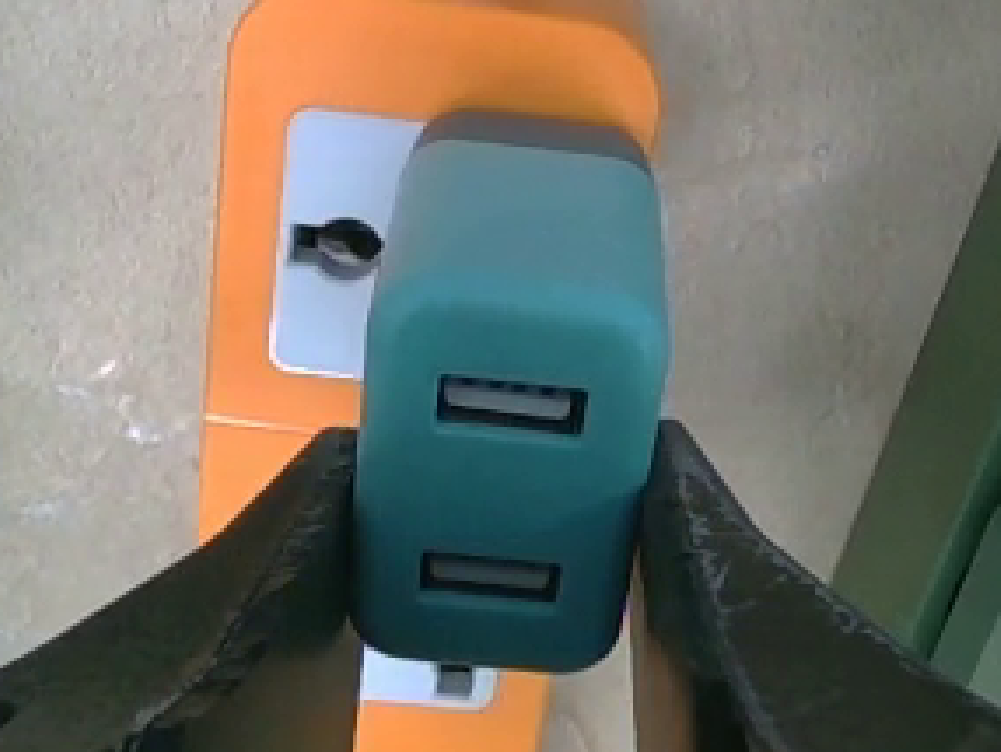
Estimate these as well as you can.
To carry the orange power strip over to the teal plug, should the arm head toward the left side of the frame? no
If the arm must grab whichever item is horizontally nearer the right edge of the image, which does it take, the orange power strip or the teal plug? the teal plug
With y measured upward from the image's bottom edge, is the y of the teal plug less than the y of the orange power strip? yes
